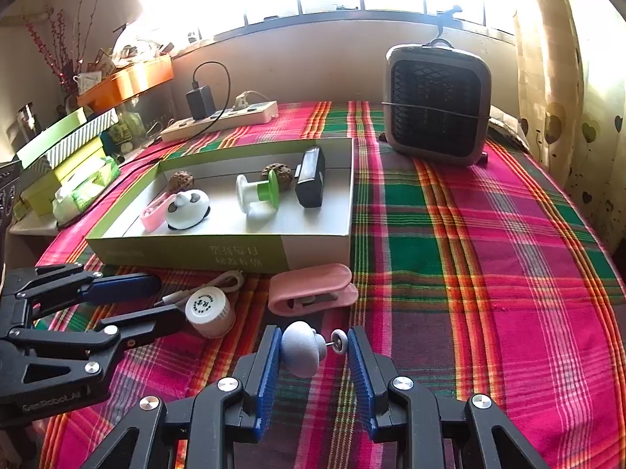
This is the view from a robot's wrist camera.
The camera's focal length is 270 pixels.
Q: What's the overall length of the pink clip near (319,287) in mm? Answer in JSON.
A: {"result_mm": 45}
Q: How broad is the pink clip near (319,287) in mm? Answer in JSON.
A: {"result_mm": 25}
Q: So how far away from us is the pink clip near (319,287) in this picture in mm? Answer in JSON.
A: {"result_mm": 136}
